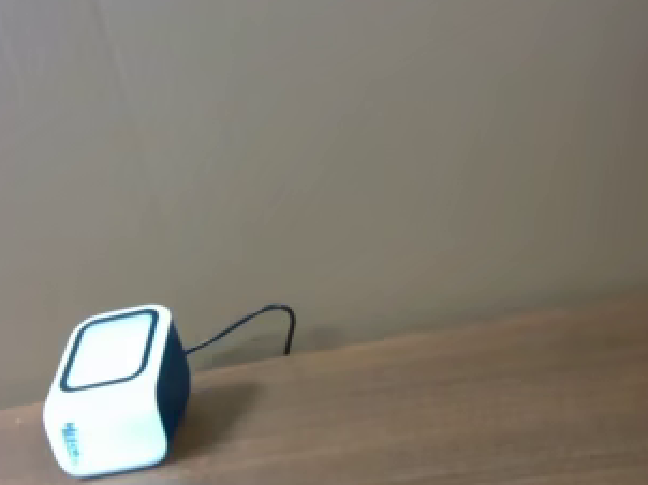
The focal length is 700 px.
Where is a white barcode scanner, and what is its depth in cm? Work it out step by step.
Location: (119, 389)
Endpoints: (46, 403), (190, 378)
Size in pixels = sqrt((190 - 46)**2 + (403 - 378)**2) = 146 px
Physical size ~ 11.3 cm
Distance from the camera = focal length * physical size / size in pixels = 700 * 11.3 / 146 = 54.2 cm
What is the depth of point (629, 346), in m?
0.528
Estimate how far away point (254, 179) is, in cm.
60.2
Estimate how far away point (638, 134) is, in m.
0.571
